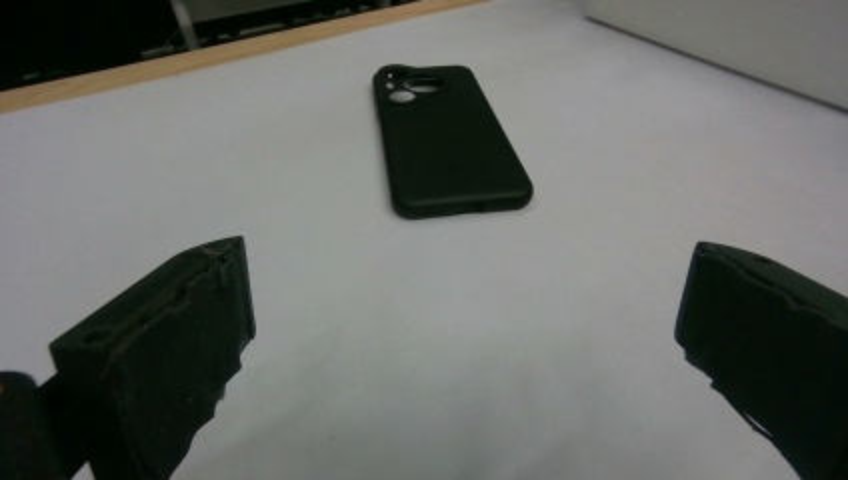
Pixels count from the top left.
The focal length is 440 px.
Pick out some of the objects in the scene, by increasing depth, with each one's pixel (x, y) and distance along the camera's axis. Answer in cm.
black phone case: [447, 153], 25.7 cm
white box: [801, 47], 31.5 cm

